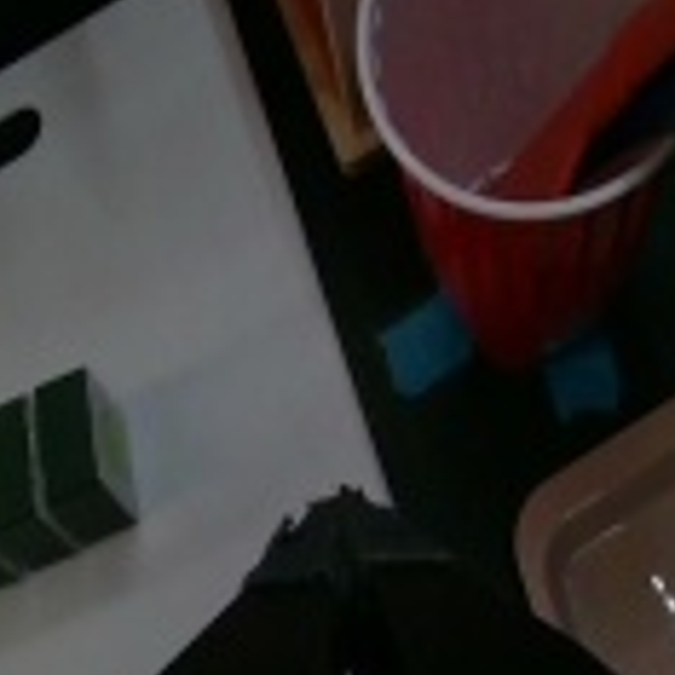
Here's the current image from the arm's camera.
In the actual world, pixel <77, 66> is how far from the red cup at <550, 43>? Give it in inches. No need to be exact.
9
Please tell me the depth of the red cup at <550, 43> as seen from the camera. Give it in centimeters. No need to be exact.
33
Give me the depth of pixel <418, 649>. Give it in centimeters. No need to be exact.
9
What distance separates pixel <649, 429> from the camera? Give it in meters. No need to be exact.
0.33
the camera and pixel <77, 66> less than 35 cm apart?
nope
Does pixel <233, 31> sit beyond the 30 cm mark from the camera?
yep
